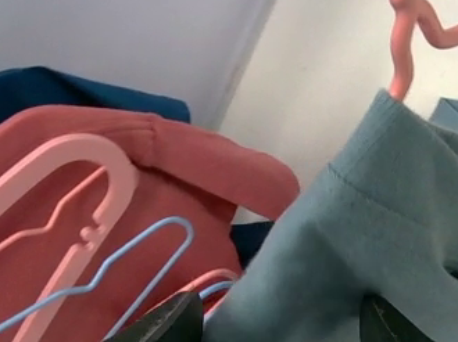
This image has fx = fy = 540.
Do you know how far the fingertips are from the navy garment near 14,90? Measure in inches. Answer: 12.1 inches
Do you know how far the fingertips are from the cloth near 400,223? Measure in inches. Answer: 1.6 inches
